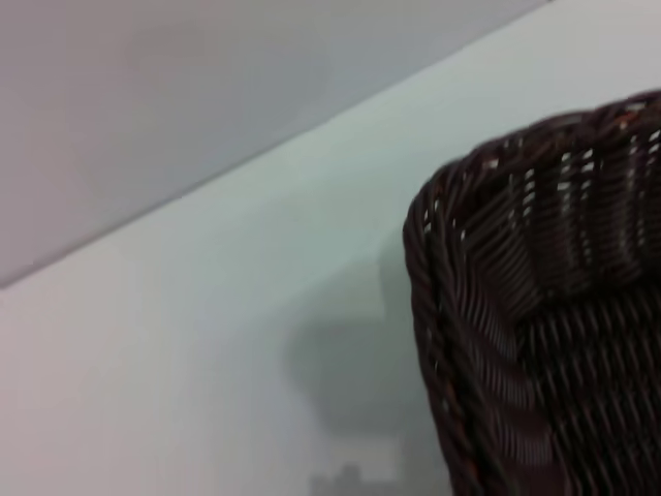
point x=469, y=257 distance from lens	10 inches
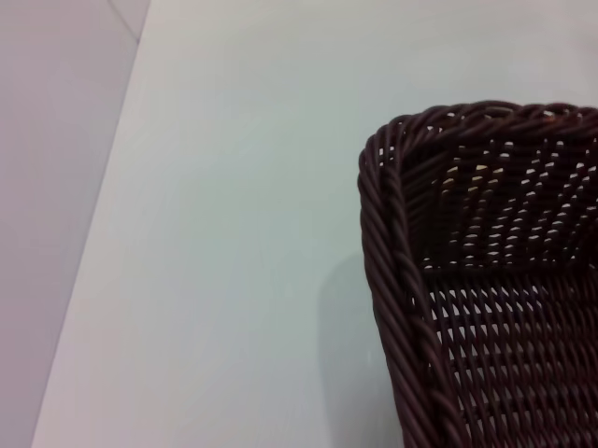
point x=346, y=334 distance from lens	15 inches
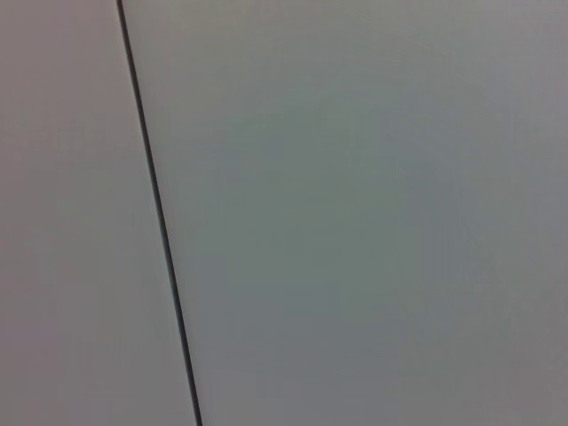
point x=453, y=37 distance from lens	15 inches
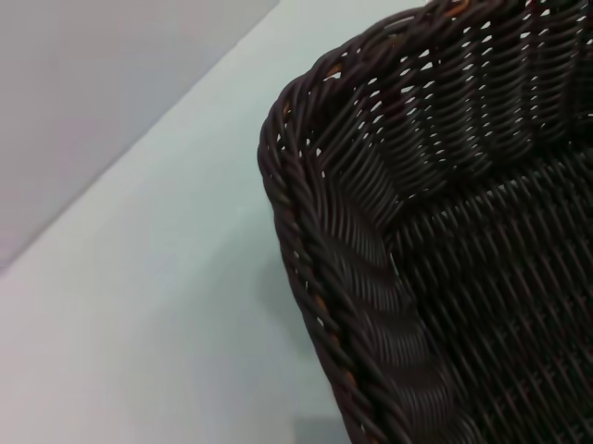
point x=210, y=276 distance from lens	13 inches
